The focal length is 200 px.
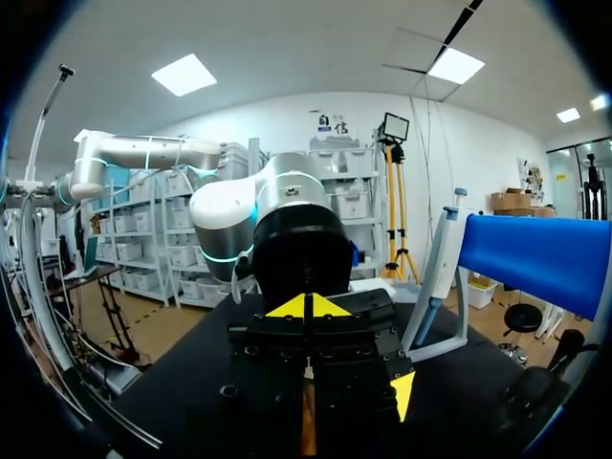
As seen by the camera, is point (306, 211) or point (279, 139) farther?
point (279, 139)

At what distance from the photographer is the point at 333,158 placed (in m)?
1.80

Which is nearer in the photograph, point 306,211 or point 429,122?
point 306,211

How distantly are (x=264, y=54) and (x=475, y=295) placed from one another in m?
3.18

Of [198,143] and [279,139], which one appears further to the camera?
[279,139]

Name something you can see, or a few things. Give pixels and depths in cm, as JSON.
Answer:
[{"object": "pipette", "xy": [448, 256], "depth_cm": 20.5}]

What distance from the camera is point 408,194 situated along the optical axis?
2256 mm

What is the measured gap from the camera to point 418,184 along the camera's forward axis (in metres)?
2.25

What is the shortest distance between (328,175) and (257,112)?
1455 mm

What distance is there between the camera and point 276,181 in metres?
0.25

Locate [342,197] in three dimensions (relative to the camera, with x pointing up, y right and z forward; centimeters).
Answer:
(22.7, 28.0, 171.1)

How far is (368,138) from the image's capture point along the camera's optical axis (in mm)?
2254

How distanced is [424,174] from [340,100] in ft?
4.70

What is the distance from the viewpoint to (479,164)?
2172 millimetres

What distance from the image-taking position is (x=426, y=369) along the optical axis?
239 mm

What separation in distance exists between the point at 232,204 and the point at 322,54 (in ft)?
6.99

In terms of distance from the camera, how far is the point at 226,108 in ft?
7.65

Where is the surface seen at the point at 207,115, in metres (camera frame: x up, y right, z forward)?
(1.575, -1.482, 2.348)
